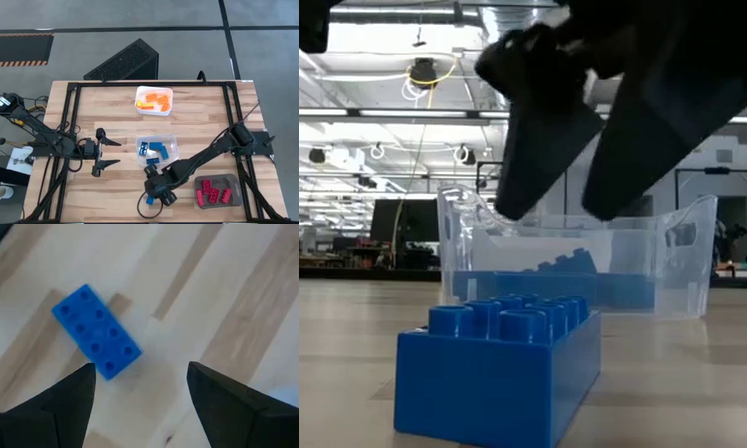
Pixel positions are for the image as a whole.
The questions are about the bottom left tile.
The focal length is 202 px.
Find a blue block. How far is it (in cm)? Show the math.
Pixel: (96, 331)
Edge pixels: (68, 295), (125, 368)
Size in pixels = √((125 − 68)² + (368 − 295)²) = 93 px
Actual size ≈ 6.0 cm
Distance = focal length × actual size / size in pixels = 202 × 6.0 / 93 = 13.0 cm
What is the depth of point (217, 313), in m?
0.16
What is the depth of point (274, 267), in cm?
17.1
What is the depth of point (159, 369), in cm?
15.6
